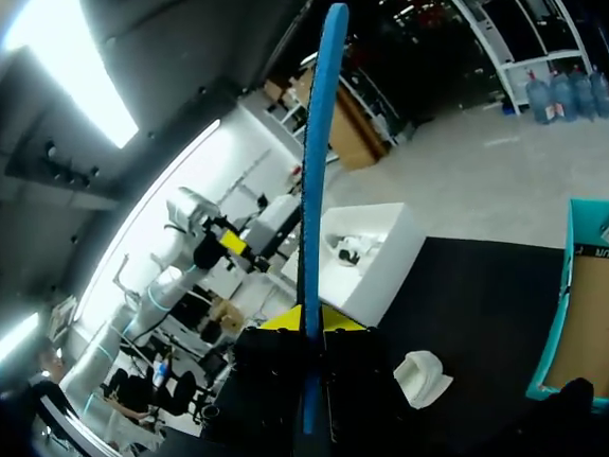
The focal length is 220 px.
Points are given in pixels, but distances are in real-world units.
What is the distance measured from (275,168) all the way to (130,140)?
3.166 meters

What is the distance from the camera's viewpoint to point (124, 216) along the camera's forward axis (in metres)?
3.544

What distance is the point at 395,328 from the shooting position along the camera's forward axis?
1.518ft

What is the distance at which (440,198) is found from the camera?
1.704 meters

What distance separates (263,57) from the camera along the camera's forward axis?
3389 millimetres

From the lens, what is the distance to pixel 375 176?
2.927 m

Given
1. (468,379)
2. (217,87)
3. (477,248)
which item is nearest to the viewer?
(468,379)

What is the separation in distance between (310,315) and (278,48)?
4616 millimetres

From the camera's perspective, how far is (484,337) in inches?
11.11

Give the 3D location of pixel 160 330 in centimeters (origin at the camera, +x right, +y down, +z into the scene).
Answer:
(-139.7, 98.0, 167.8)

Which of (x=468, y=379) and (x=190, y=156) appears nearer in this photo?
(x=468, y=379)

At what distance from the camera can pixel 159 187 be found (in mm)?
3825

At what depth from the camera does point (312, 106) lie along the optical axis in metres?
0.066

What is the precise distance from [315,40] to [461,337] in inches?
194.08

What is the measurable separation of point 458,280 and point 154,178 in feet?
16.144

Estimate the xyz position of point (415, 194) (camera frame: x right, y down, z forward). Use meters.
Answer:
(1.093, -0.333, 2.001)
